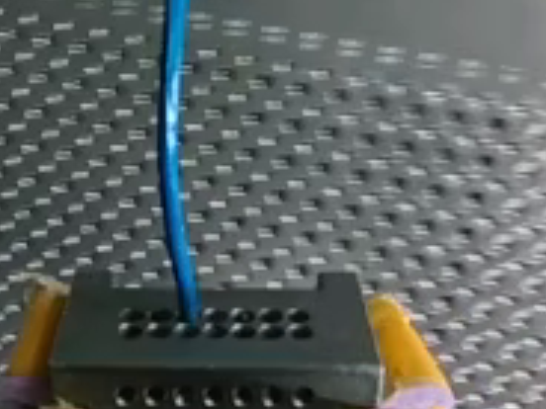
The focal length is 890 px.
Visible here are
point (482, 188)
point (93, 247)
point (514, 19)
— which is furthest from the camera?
point (93, 247)

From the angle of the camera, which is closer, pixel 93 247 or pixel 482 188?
pixel 482 188

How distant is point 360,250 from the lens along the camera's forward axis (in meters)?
0.49

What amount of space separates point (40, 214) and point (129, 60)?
0.11m

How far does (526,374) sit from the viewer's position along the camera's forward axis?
1.632ft

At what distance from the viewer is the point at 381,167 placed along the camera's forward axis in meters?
0.47

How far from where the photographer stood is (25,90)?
48.2 cm

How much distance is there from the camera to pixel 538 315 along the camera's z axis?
48.6 cm

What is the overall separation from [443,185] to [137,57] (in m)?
0.17

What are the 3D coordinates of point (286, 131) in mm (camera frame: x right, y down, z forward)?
(7, -38, 471)

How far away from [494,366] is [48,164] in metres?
0.27

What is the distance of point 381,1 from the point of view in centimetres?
44.5

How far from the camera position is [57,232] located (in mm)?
505

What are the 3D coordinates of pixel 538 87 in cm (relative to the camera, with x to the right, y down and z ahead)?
(13.0, -5.8, 44.9)

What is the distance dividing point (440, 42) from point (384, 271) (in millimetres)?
125

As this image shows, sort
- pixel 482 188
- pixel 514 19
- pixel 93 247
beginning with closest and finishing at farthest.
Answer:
pixel 514 19 → pixel 482 188 → pixel 93 247

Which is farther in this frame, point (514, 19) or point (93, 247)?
point (93, 247)

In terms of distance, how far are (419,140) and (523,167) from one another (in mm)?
54

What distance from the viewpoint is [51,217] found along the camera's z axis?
50.3 cm

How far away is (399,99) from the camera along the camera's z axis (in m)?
0.46

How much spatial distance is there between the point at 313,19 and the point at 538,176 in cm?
13.9

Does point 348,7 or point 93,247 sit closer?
point 348,7

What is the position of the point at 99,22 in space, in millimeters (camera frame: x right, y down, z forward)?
(-92, -97, 465)
